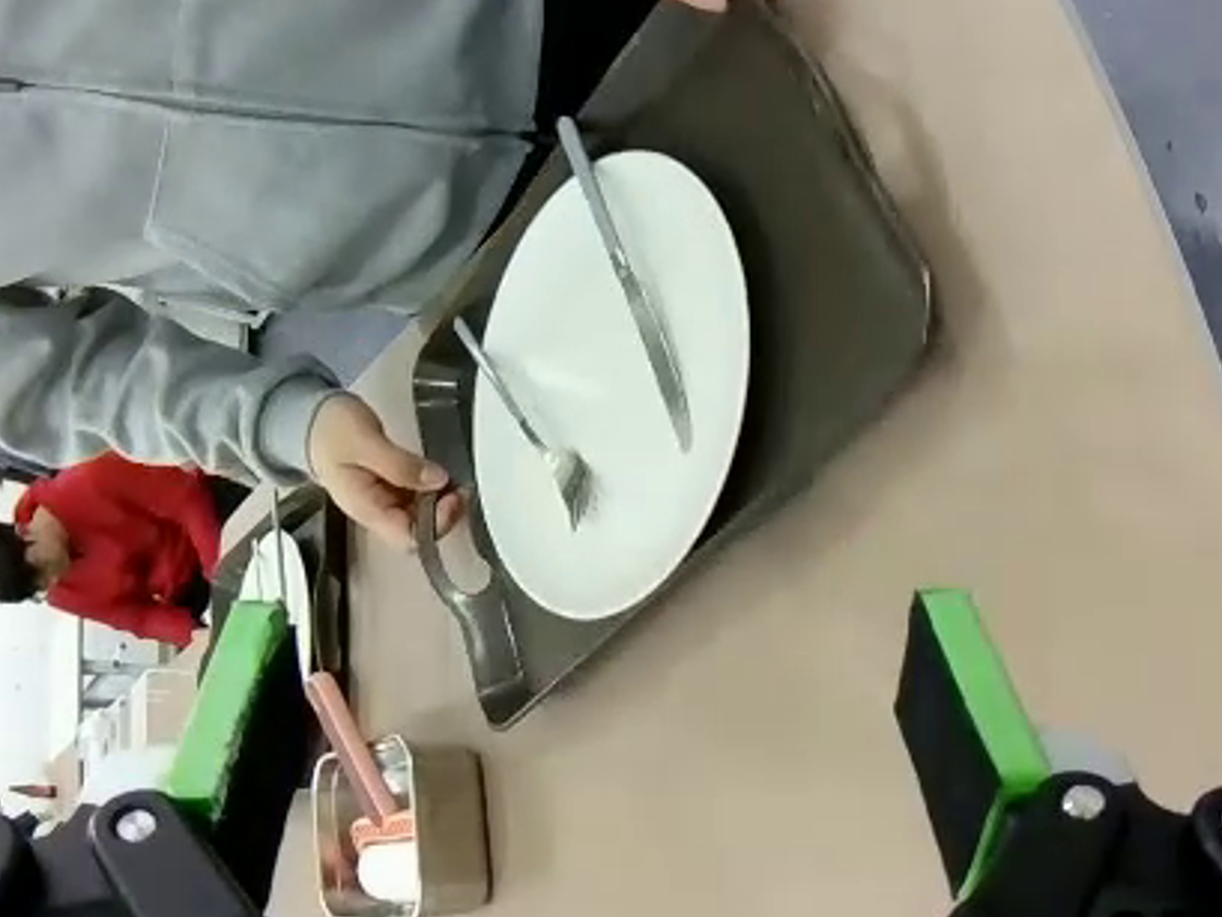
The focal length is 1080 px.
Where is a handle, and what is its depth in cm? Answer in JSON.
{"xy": [360, 766], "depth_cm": 66.8}
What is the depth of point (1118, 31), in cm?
137.2
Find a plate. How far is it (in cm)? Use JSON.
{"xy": [566, 347], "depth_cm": 65.6}
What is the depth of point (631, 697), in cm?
55.3
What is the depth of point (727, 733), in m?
0.49
